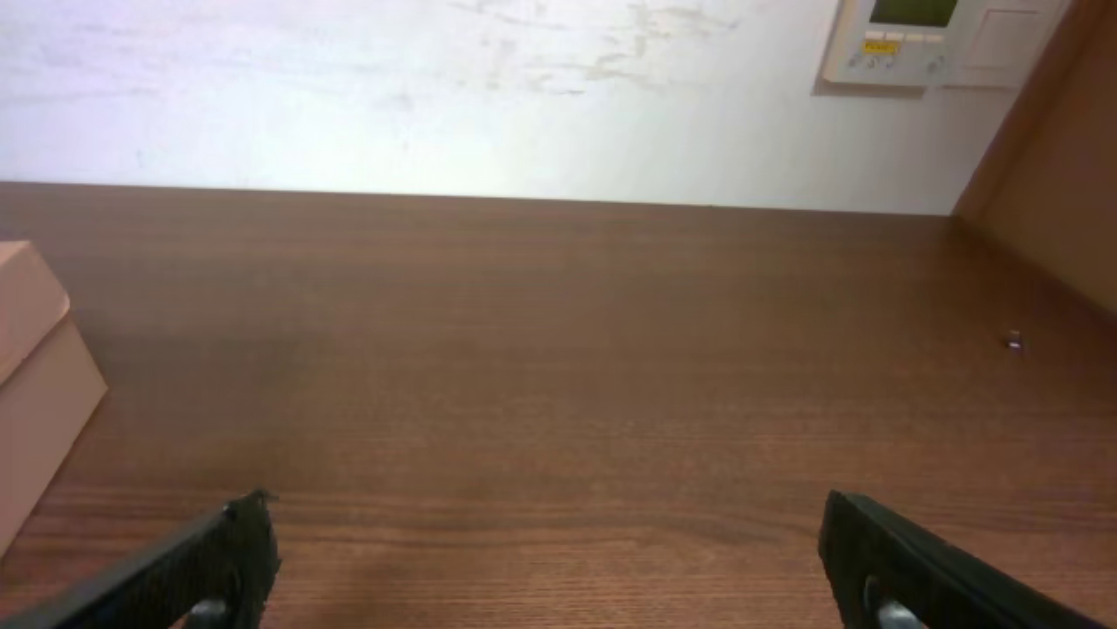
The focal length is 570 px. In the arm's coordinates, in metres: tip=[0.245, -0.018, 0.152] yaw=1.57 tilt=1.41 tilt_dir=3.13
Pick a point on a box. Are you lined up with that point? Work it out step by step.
Box: pixel (53, 383)
Going straight down, the gripper lands: below the image
Gap right in the image ≈ -0.250 m
Gap up in the image ≈ 0.158 m
Image right, in the arm's axes = (cos(yaw), sin(yaw)) = (cos(1.57), sin(1.57)) = (0.001, 1.000)
Image up, in the arm's axes = (-sin(yaw), cos(yaw)) = (-1.000, 0.001)
Move = gap right * image right + gap up * image up = -0.250 * (0.001, 1.000) + 0.158 * (-1.000, 0.001) = (-0.158, -0.250) m
New position = tip + move = (0.245, -0.018) + (-0.158, -0.250) = (0.087, -0.268) m
Distance to move = sqrt((-0.158)^2 + (-0.250)^2) = 0.296 m
Lined up (within 0.02 m)? 0.296 >= 0.02, so no
